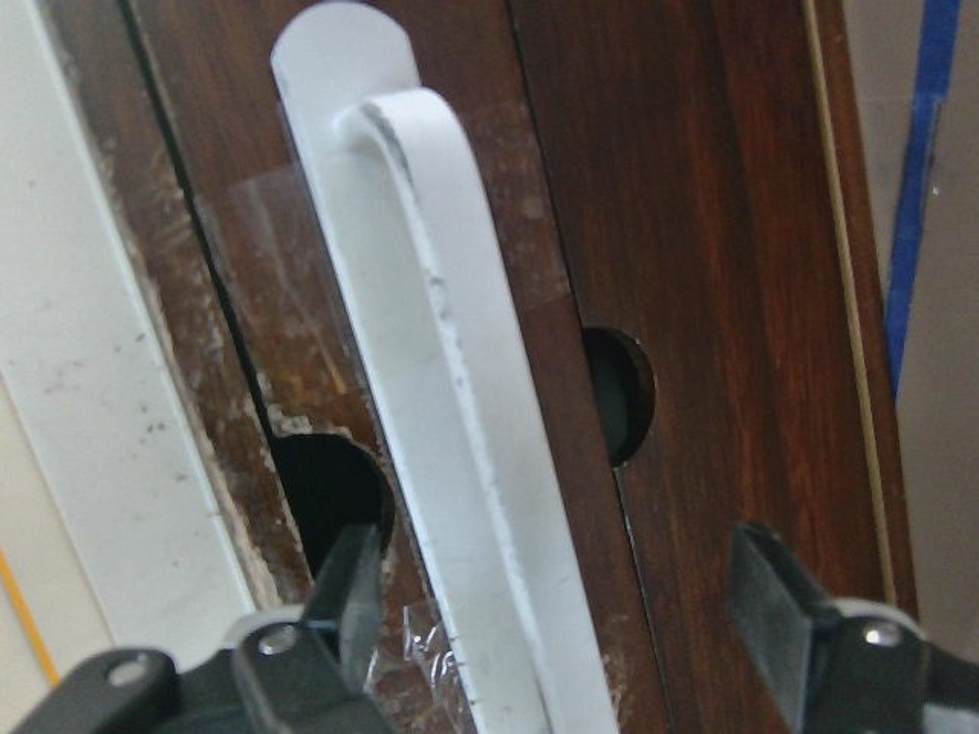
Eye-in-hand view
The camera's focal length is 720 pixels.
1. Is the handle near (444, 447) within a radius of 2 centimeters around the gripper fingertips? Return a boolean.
False
